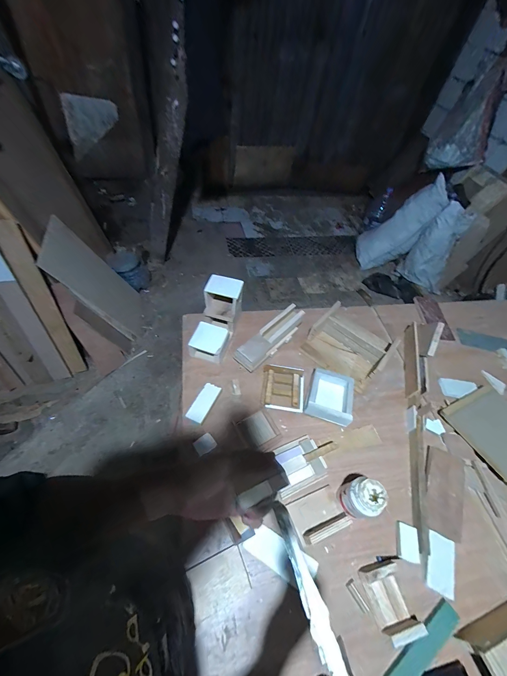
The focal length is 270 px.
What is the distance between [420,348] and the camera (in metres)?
0.91

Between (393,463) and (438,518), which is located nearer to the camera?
(438,518)

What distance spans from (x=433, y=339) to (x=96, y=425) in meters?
1.55

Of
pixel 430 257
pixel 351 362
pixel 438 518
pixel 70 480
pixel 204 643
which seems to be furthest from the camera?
pixel 430 257

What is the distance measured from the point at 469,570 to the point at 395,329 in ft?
2.44

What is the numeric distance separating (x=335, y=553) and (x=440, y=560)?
239mm

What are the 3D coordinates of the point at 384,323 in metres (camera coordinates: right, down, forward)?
(0.539, -0.060, 1.113)

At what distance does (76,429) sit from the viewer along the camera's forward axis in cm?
132.9

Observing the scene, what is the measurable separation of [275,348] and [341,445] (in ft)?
1.18

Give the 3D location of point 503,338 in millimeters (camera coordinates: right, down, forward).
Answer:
(1004, 2, 1084)

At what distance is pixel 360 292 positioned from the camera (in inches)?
89.31

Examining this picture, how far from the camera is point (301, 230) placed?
272.1cm

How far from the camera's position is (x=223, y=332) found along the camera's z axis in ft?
2.88

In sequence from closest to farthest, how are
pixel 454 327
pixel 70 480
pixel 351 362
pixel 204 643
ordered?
pixel 70 480
pixel 204 643
pixel 351 362
pixel 454 327

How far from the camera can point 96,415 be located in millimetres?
1431

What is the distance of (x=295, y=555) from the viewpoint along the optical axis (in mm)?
223

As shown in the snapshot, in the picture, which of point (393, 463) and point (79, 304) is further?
point (79, 304)

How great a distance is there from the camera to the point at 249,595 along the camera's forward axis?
573 mm

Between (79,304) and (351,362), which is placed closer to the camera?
(351,362)

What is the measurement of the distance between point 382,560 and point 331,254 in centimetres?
237.4

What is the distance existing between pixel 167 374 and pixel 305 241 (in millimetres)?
1844

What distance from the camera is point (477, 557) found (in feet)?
2.15

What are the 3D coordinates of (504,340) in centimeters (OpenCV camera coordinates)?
(100.8, 0.9, 108.1)
